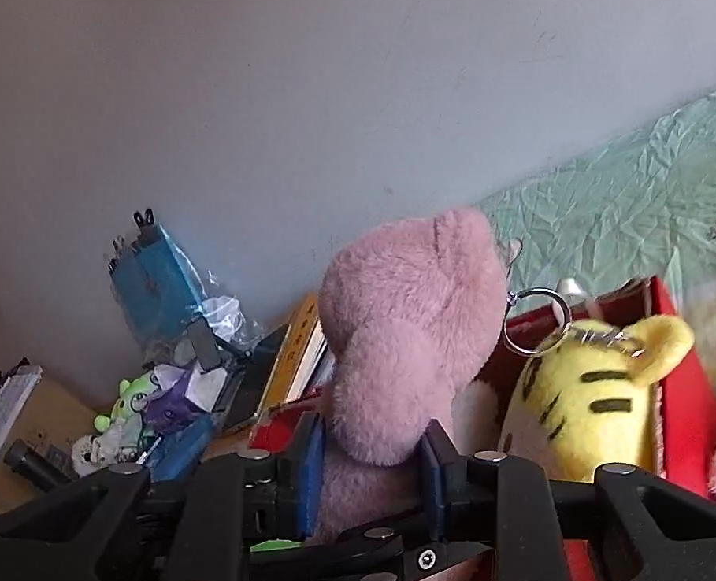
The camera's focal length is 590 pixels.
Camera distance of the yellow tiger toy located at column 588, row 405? ~20 centimetres
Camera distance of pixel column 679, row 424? ~20 centimetres
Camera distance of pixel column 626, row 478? ~8 centimetres
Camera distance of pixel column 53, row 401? ~123 centimetres
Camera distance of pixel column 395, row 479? ~13 centimetres
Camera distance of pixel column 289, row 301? ~102 centimetres
